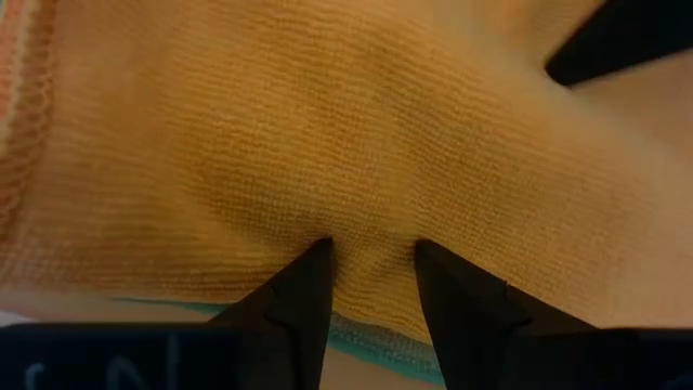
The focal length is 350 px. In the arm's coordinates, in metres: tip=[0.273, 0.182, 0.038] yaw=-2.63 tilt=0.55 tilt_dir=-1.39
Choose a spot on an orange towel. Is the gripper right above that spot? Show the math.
Orange towel: at (324, 141)
Where the gripper would land: (381, 260)
Error right in the picture ≈ -0.020 m
Error up in the picture ≈ 0.034 m
Picture right, in the arm's axes = (cos(yaw), sin(yaw)) = (cos(-2.63), sin(-2.63)) = (-0.872, -0.490)
Picture up, in the arm's axes = (-sin(yaw), cos(yaw)) = (0.490, -0.872)
Move = error right · picture right + error up · picture up = -0.020 · (-0.872, -0.490) + 0.034 · (0.490, -0.872) = (0.034, -0.020) m
Goal = tip + move = (0.273, 0.182) + (0.034, -0.020) = (0.307, 0.162) m
Length of the move = √(0.034² + (-0.020)²) = 0.039 m
Lined up (within 0.02 m)? 0.039 ≥ 0.02, so no
